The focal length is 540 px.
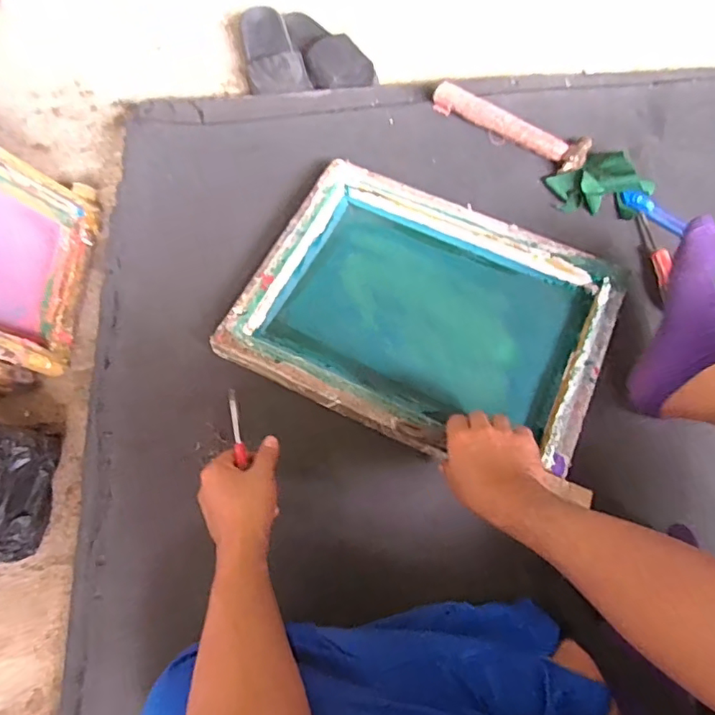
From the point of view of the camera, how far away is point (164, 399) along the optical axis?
670 millimetres

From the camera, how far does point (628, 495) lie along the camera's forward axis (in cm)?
69.8

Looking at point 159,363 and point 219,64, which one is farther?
point 219,64

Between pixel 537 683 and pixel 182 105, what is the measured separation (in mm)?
957

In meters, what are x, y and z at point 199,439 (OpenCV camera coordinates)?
(-0.196, 0.102, 0.660)

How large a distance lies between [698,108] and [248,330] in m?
0.786

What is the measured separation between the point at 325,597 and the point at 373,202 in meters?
0.555

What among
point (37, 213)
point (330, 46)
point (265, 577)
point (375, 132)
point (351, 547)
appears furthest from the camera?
point (330, 46)

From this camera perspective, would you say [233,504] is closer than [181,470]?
Yes

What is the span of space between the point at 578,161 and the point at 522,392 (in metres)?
0.402

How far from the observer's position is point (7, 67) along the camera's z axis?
3.289ft

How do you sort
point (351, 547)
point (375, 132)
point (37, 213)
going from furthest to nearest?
point (375, 132), point (37, 213), point (351, 547)

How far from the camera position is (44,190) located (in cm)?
79.9

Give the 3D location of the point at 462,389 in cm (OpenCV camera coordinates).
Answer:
(13.4, 4.2, 70.3)

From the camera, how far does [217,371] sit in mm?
708

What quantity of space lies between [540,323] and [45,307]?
704 millimetres

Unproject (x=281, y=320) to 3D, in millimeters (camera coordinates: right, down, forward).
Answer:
(-106, -49, 741)

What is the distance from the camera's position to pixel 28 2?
41.59 inches

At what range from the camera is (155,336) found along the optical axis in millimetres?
705

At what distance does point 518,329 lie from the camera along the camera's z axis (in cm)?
74.1

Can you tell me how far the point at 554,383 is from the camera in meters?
0.708

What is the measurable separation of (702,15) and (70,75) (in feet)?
4.263

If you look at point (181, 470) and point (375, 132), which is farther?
point (375, 132)
